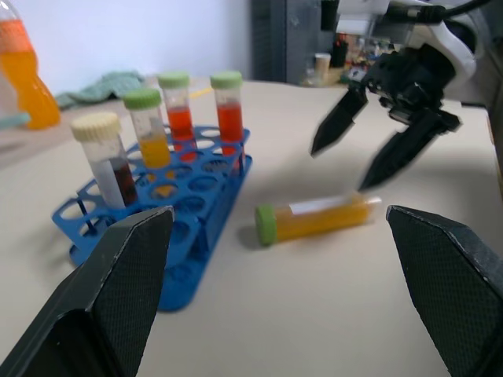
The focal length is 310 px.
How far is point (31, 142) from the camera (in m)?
0.526
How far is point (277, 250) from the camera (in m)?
0.269
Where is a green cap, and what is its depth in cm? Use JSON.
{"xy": [142, 98], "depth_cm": 27.5}
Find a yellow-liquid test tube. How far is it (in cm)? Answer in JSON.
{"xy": [297, 220], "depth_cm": 26.4}
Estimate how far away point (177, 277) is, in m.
0.239
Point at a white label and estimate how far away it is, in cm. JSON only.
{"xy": [320, 204], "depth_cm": 27.3}
